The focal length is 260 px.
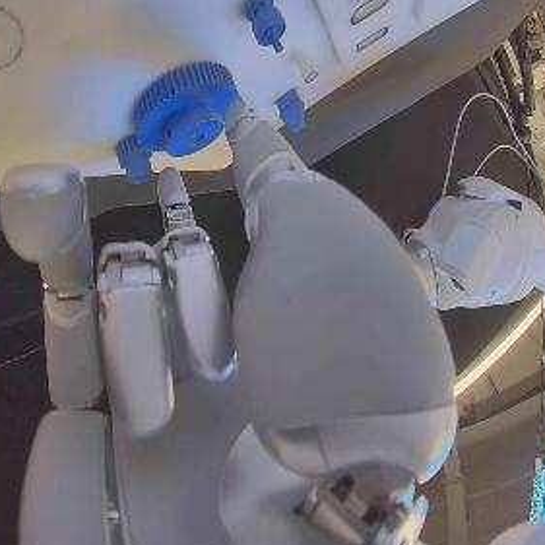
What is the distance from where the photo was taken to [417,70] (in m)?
0.277

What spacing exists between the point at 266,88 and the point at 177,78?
0.079 metres

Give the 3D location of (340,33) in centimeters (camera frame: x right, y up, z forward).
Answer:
(4.1, 10.6, 11.9)

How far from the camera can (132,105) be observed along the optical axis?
105mm

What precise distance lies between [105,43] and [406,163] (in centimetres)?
71.3

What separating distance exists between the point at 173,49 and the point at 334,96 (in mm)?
197

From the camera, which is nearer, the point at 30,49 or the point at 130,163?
the point at 30,49

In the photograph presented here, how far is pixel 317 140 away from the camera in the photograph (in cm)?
40.3

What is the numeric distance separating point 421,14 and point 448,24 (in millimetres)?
82

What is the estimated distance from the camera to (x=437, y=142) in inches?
22.34

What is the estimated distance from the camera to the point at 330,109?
277 millimetres

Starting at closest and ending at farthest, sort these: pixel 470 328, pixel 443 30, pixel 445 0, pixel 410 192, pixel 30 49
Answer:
pixel 30 49 < pixel 445 0 < pixel 443 30 < pixel 410 192 < pixel 470 328

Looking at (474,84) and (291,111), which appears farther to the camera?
(474,84)

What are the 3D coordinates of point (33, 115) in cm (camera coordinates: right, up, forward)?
(-9.7, 4.7, 6.9)

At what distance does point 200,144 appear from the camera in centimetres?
13.9

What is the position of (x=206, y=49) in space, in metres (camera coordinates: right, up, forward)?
(-0.029, 0.080, 0.097)

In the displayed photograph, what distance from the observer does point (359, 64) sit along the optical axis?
183mm

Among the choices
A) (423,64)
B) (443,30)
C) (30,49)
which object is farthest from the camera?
(423,64)

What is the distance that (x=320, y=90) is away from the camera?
8.07 inches

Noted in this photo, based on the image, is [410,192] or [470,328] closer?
[410,192]

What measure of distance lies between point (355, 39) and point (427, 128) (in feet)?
1.898

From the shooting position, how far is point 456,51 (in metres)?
0.260

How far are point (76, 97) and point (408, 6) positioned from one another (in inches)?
7.69
